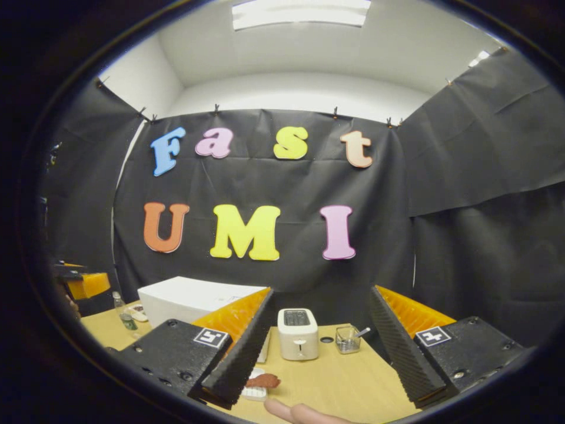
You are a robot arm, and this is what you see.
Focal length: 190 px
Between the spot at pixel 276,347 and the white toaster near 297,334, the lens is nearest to the white toaster near 297,334.
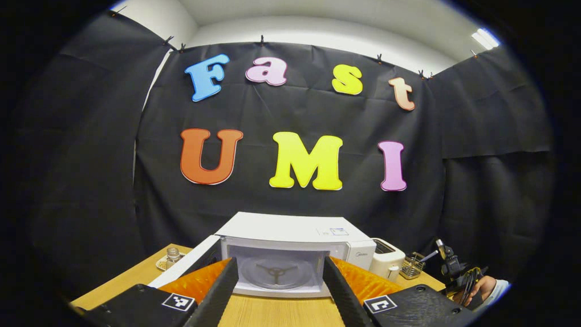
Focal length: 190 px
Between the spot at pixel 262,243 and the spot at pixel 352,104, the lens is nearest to the spot at pixel 262,243.
